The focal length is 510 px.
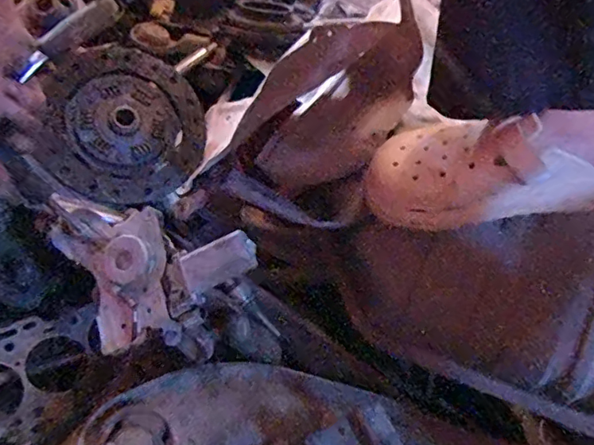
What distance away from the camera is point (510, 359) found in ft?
1.573

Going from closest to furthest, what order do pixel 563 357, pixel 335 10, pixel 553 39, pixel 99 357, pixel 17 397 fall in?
pixel 553 39 → pixel 563 357 → pixel 17 397 → pixel 99 357 → pixel 335 10

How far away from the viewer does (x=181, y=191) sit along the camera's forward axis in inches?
23.17

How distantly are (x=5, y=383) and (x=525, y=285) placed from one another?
21.59 inches

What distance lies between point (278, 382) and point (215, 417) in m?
0.068

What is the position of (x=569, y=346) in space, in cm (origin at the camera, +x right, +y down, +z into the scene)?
(24.4, 11.1, 45.4)

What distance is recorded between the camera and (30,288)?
2.016 ft

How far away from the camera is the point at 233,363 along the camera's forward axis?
0.507m

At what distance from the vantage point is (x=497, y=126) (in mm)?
433

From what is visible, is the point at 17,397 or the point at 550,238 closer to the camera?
the point at 550,238

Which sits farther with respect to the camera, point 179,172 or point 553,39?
point 179,172

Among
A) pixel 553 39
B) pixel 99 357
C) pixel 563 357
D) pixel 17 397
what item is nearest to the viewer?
pixel 553 39

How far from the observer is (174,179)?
591 millimetres

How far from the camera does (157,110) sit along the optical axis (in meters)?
0.591

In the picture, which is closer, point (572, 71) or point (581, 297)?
point (572, 71)

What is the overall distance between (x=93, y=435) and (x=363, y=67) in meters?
0.463

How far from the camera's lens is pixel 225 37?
0.760 m

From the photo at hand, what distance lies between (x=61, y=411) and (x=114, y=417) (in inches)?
4.88

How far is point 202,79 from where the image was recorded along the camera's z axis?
757 millimetres

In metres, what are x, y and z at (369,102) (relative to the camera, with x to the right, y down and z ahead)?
(0.081, -0.136, 0.572)

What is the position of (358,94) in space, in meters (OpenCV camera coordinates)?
(0.070, -0.146, 0.578)

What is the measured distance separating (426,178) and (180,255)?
24.2 centimetres

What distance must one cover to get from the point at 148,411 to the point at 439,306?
301mm
